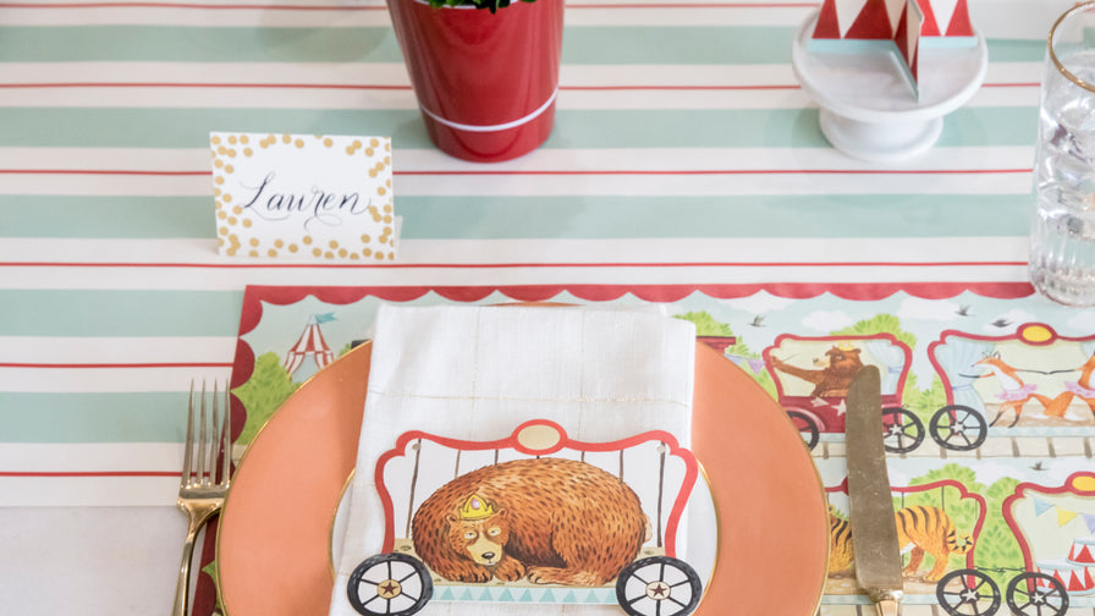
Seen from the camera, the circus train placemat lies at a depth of 0.760 m.
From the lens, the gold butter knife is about 0.737 m away.
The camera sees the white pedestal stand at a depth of 0.884 m.
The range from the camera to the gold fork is 0.771 m.
